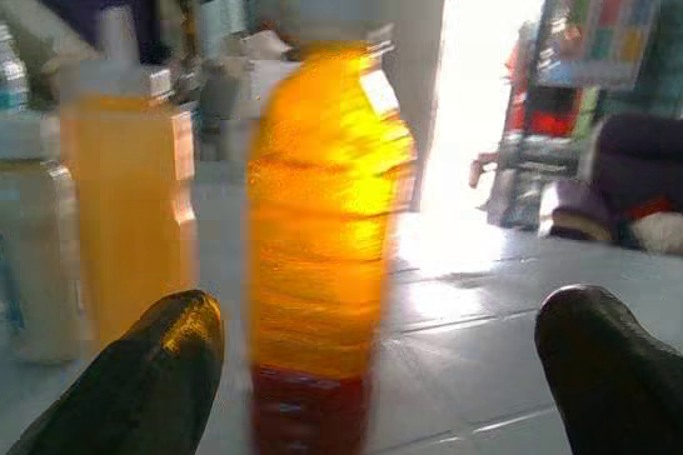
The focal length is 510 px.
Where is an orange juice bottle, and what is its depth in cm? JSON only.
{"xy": [330, 163], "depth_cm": 17.2}
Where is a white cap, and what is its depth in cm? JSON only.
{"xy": [5, 134], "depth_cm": 24.3}
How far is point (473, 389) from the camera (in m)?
0.305
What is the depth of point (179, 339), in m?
0.079
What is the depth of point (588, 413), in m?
0.081
